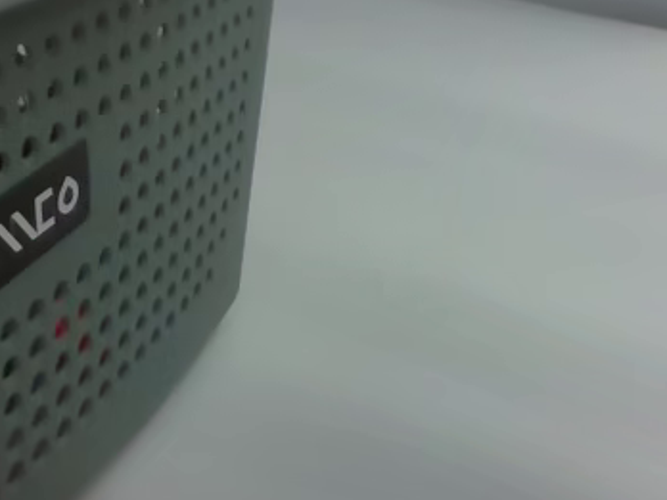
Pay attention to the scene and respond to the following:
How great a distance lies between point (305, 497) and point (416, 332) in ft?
0.338

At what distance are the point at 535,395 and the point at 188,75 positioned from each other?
168mm

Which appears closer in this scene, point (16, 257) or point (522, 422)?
point (16, 257)

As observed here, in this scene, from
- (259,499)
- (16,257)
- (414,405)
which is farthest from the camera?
(414,405)

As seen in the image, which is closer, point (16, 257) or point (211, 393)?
point (16, 257)

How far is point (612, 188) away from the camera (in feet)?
1.818

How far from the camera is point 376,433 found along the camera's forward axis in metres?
0.371

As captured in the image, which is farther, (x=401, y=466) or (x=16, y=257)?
(x=401, y=466)

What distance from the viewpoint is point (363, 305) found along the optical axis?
1.439 ft

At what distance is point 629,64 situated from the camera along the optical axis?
0.719 metres

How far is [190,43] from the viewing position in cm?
30.7

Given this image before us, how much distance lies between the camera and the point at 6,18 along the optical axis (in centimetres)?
22.0

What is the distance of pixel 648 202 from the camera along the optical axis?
1.788 ft

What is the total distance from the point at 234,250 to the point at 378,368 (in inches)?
2.55

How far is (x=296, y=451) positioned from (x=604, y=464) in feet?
0.319

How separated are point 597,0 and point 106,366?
0.602 m

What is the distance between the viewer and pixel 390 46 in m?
0.706

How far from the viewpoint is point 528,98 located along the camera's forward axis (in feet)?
2.135

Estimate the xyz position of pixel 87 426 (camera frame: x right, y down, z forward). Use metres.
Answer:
(-0.065, 0.047, 0.307)

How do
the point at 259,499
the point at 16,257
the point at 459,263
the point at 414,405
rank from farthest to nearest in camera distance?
the point at 459,263 → the point at 414,405 → the point at 259,499 → the point at 16,257

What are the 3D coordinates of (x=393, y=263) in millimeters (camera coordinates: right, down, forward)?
(24, 5, 469)

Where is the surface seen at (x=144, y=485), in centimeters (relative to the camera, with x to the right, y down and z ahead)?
(-5.5, 6.9, 33.7)

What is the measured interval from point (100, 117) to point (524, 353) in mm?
206
